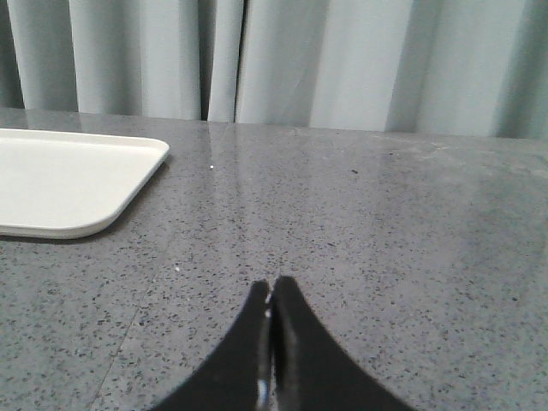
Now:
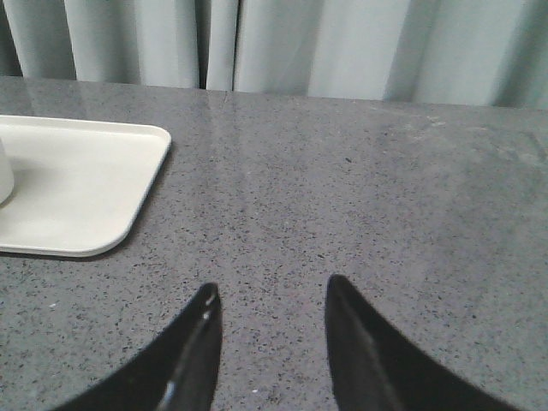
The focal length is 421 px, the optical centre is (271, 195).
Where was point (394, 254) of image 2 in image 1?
[413, 244]
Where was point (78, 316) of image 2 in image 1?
[49, 291]
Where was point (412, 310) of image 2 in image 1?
[441, 292]
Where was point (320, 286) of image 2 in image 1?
[332, 269]
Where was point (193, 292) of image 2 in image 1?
[186, 272]
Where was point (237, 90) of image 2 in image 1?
[238, 122]
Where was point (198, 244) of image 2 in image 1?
[193, 232]
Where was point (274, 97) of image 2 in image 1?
[275, 127]
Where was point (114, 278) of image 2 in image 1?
[96, 259]
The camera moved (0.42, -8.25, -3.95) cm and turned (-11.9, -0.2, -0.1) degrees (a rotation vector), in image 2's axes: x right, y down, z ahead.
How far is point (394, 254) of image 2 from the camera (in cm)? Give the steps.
In image 1: (413, 244)
Lens distortion: small
Corrected for the turn = (413, 244) rotated by (11.9, 0.2, 0.1) degrees = (414, 156)
Shift in y = 156 − 254 = -98 px
Pixels from centre = 156 − 195 = -39 px
Depth = (focal length × move down − pixels from centre × move ahead) ÷ shift = (421 × (-8.25) − (-39) × (-3.95)) ÷ (-98) = (-3473.25 − 154.05) ÷ (-98) = -3627.3 ÷ (-98) = 37.0 cm
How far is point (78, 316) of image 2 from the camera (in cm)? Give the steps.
In image 1: (49, 291)
Lens distortion: small
Corrected for the turn = (49, 291) rotated by (11.9, 0.2, 0.1) degrees = (56, 201)
Shift in y = 201 − 316 = -115 px
Pixels from centre = 201 − 195 = 6 px
Depth = (focal length × move down − pixels from centre × move ahead) ÷ shift = (421 × (-8.25) − 6 × (-3.95)) ÷ (-115) = (-3473.25 − (-23.7)) ÷ (-115) = -3449.55 ÷ (-115) = 30.0 cm
